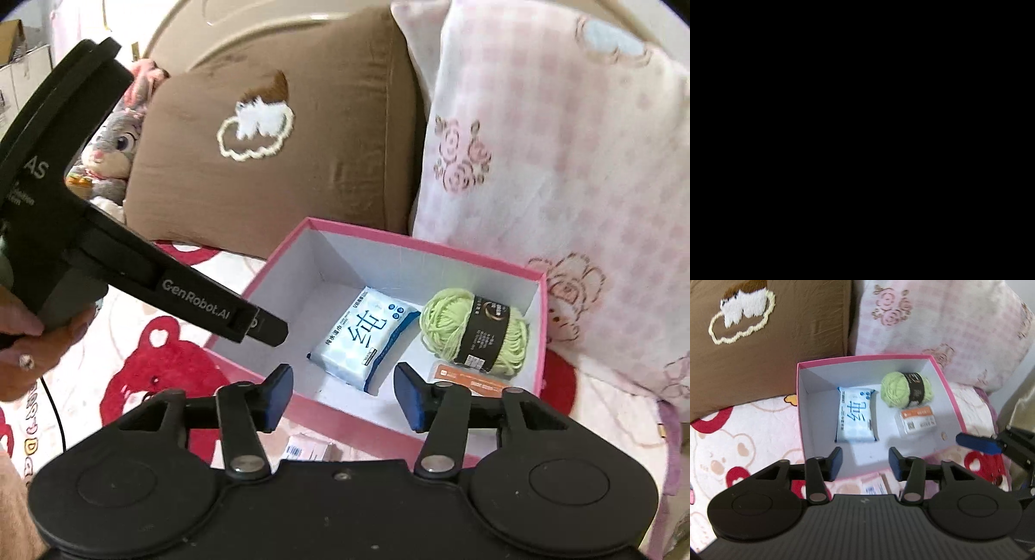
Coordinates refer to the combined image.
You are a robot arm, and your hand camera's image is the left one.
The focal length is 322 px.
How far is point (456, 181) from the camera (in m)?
0.292
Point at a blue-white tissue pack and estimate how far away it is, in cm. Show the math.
Location: (367, 334)
Edges: (336, 377), (388, 297)
Size in the image = √((388 − 336)² + (377 − 297)²) = 95 px
True size ≈ 11.4 cm
Distance = focal length × true size / size in the image = 322 × 11.4 / 95 = 38.6 cm
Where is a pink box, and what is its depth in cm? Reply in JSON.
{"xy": [431, 248], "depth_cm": 33.2}
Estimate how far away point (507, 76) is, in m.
0.204
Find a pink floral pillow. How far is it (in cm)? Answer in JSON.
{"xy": [560, 172], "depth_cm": 22.7}
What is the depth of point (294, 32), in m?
0.335
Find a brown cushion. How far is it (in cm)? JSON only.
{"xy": [324, 151], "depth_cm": 33.5}
